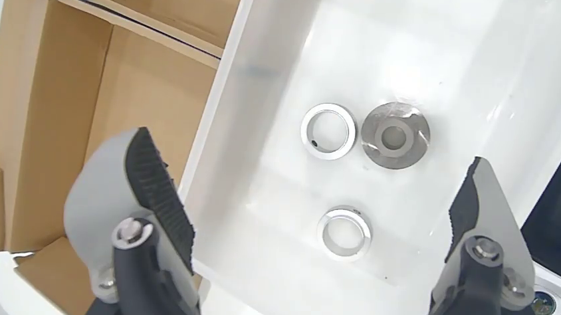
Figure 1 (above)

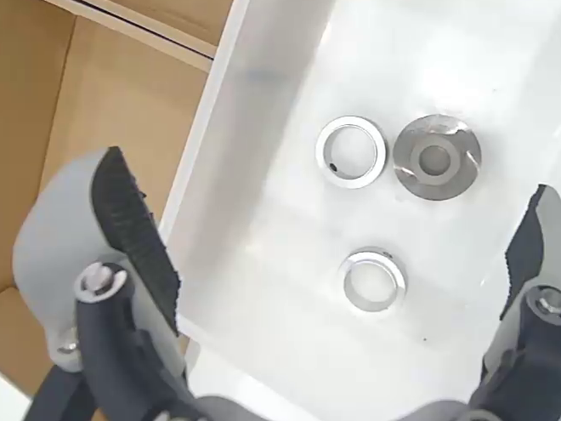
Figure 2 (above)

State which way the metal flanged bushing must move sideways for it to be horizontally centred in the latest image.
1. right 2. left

2.

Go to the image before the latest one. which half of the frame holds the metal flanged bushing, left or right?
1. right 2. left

1.

